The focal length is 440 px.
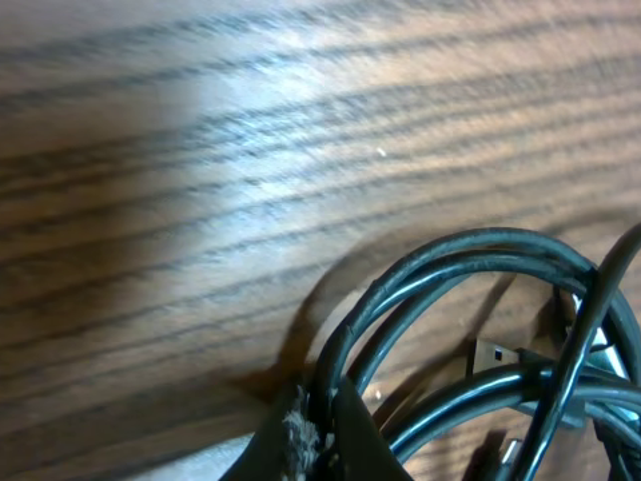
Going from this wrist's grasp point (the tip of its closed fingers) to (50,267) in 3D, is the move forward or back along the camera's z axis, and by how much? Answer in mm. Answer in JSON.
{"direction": "back", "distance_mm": 21}

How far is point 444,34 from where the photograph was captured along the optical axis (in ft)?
0.315

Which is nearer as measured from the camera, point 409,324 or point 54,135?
point 54,135

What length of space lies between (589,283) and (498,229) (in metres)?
0.034

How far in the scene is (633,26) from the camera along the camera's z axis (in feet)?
0.392

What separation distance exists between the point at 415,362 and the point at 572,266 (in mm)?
50

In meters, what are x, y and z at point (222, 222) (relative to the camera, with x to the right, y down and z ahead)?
(-0.019, -0.003, 0.084)

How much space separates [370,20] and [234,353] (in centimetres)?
7.4

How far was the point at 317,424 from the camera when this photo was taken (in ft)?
0.284

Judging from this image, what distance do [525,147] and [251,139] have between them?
0.072 meters

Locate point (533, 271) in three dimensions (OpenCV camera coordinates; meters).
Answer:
(0.055, 0.008, 0.112)

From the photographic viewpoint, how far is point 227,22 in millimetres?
78

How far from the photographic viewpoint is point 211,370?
8.8cm

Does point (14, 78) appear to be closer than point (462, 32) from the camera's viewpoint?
Yes

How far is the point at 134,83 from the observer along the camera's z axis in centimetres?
7.4

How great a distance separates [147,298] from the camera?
0.266 feet

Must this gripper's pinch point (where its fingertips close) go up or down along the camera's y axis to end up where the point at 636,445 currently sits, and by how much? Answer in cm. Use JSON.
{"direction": "down", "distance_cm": 2.8}

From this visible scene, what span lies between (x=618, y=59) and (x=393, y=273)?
0.304 feet

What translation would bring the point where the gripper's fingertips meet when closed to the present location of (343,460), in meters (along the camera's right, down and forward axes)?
(0.003, -0.004, -0.036)

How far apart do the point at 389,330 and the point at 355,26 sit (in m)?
0.066

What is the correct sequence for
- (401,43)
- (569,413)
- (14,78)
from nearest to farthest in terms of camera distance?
(14,78) < (401,43) < (569,413)

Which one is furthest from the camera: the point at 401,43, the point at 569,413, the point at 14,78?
the point at 569,413

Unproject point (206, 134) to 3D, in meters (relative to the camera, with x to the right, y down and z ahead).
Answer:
(-0.021, -0.019, 0.080)

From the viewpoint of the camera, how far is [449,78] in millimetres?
98

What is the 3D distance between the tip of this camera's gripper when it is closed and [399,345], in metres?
0.024

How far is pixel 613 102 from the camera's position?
0.122m

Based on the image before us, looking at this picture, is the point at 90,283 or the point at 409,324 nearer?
the point at 90,283
